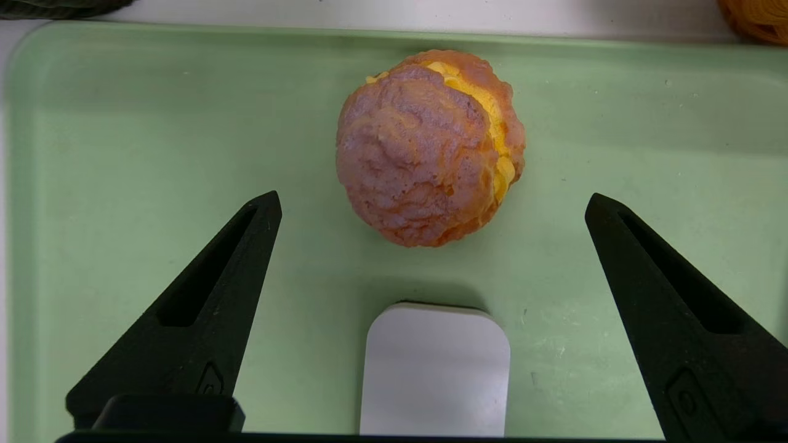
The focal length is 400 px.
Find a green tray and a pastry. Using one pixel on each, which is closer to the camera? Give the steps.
Green tray: at (124, 123), depth ≈ 20.3 cm
Pastry: at (431, 147), depth ≈ 12.9 cm
Comparison: 12.9 < 20.3
Closer: pastry
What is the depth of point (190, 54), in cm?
19.6
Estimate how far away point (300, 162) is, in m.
0.194
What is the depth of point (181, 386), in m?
0.063
